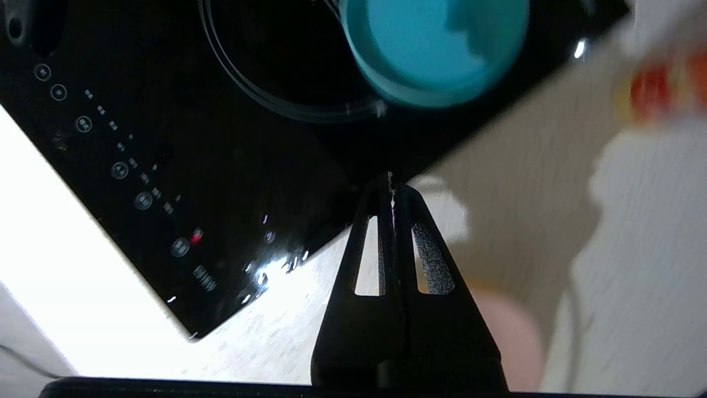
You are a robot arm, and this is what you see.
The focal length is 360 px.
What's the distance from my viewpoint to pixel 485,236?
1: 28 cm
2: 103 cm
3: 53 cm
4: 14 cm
1
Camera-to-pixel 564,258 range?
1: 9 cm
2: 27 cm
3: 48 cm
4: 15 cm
2
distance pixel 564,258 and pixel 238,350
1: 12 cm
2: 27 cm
2
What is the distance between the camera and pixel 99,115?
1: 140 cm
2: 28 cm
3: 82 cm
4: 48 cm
2
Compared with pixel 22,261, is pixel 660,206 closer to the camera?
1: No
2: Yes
2
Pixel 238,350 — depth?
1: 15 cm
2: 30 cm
2
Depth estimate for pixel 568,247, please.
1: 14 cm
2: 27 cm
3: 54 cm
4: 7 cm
2
